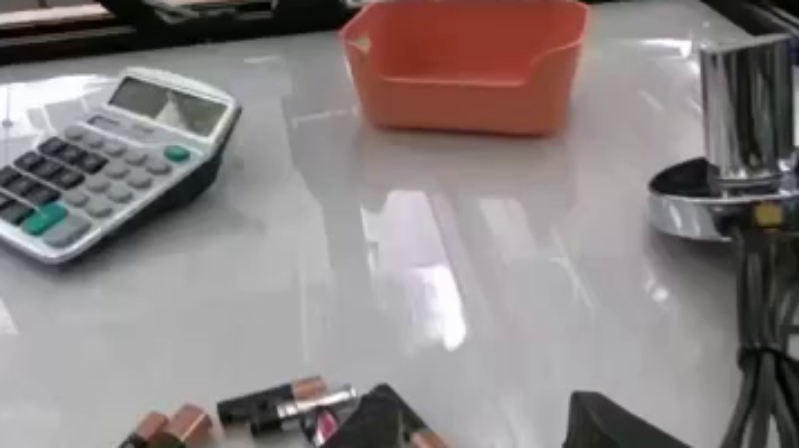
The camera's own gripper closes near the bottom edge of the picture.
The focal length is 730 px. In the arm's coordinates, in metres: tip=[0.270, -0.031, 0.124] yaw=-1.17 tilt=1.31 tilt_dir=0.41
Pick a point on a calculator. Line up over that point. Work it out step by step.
Calculator: pixel (133, 160)
Going straight down, the gripper lands: below the picture
Gap right in the picture ~ -0.193 m
Gap up in the picture ~ 0.340 m
Picture right, in the arm's axes = (cos(yaw), sin(yaw)) = (cos(-1.17), sin(-1.17)) = (0.390, -0.921)
Picture up, in the arm's axes = (-sin(yaw), cos(yaw)) = (0.921, 0.390)
Move = gap right * picture right + gap up * picture up = -0.193 * (0.390, -0.921) + 0.340 * (0.921, 0.390) = (0.238, 0.310) m
Goal = tip + move = (0.270, -0.031) + (0.238, 0.310) = (0.508, 0.279) m
Length of the move = sqrt(0.238**2 + 0.310**2) = 0.391 m
Lined up before moving (within 0.02 m)? 0.391 >= 0.02, so no
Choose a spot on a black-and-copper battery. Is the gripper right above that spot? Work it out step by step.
Black-and-copper battery: pixel (151, 424)
Going straight down, the gripper lands: below the picture
Gap right in the picture ~ -0.121 m
Gap up in the picture ~ 0.126 m
Picture right, in the arm's axes = (cos(yaw), sin(yaw)) = (cos(-1.17), sin(-1.17)) = (0.390, -0.921)
Picture up, in the arm's axes = (-sin(yaw), cos(yaw)) = (0.921, 0.390)
Move = gap right * picture right + gap up * picture up = -0.121 * (0.390, -0.921) + 0.126 * (0.921, 0.390) = (0.069, 0.161) m
Goal = tip + move = (0.270, -0.031) + (0.069, 0.161) = (0.339, 0.130) m
Length of the move = sqrt(0.069**2 + 0.161**2) = 0.175 m
Lined up (within 0.02 m)? 0.175 >= 0.02, so no
